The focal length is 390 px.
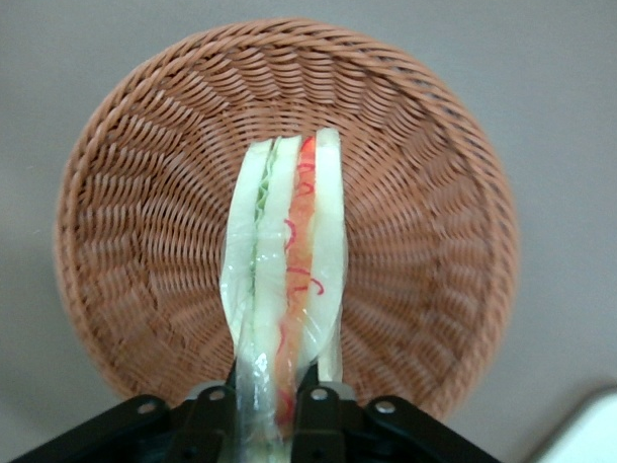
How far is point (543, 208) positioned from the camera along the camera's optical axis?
284mm

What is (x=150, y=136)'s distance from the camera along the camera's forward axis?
26.0 centimetres

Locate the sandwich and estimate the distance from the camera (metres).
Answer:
[286,252], 0.144 metres

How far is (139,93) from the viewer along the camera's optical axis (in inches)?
9.11

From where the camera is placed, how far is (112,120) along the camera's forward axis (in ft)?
0.775

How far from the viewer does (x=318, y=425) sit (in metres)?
0.098

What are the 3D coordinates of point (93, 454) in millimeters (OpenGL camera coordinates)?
(-51, -52, -91)

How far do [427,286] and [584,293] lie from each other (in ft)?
0.404

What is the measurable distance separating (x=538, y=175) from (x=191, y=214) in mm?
252

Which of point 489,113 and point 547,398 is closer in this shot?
point 489,113

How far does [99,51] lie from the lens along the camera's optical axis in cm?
28.5

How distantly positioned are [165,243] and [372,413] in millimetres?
228

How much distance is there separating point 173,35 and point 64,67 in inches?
3.37

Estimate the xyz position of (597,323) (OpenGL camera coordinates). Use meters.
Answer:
(0.221, -0.071, -0.297)

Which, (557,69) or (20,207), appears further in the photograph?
(20,207)

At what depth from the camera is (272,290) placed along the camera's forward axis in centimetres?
13.8

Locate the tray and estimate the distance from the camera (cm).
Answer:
(590, 441), 31.2 cm

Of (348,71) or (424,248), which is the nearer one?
(348,71)

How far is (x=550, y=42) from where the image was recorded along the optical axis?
0.265 meters

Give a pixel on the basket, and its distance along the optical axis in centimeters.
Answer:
(146, 243), 29.5 centimeters
